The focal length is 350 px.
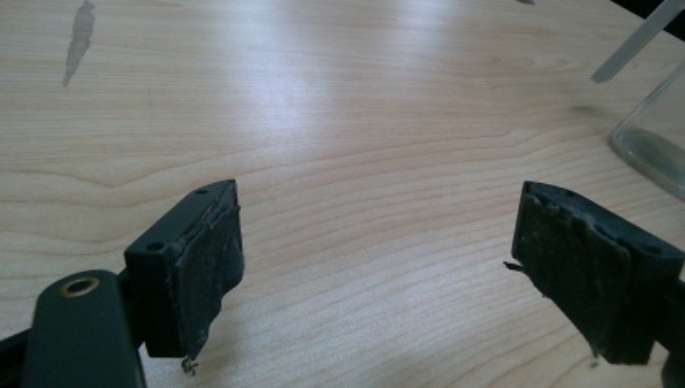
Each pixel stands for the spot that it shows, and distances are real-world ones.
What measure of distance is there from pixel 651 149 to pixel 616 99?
10.3cm

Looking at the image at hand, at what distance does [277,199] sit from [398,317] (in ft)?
0.218

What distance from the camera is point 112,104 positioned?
0.160 metres

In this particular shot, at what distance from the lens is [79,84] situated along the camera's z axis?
0.534ft

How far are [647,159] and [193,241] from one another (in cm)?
28.4

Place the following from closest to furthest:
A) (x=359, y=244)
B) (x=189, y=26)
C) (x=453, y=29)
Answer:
(x=359, y=244)
(x=189, y=26)
(x=453, y=29)

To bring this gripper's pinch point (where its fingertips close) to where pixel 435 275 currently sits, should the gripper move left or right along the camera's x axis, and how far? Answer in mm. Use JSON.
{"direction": "right", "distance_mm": 27}

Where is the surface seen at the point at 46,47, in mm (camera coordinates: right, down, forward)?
(-149, -73, 175)

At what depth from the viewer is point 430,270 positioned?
0.461 ft

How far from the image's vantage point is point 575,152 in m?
0.230

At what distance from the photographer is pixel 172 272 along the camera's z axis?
6.4 cm

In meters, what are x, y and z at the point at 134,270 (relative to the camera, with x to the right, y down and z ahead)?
(-0.037, 0.014, 0.063)

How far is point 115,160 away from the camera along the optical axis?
0.458 ft

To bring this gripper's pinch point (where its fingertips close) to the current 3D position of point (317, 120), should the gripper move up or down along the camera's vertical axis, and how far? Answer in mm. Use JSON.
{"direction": "up", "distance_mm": 47}

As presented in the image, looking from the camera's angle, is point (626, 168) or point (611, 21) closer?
point (626, 168)

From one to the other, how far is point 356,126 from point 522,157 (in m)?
0.104

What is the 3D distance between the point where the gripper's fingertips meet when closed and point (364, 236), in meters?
0.032

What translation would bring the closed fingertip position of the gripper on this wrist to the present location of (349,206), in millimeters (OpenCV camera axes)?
(-7, -2, 40)

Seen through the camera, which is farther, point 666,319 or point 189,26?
point 189,26

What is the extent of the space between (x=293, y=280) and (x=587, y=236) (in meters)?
0.088

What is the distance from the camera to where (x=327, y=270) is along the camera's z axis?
0.130 metres

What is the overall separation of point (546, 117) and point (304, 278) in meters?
0.224

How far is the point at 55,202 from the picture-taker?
0.122m

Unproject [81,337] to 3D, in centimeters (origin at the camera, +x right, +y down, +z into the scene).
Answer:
(-3.8, 2.1, 5.0)

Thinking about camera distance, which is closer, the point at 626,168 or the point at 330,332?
the point at 330,332

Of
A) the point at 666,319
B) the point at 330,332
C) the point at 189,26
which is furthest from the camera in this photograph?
the point at 189,26

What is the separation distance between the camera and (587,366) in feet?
0.422
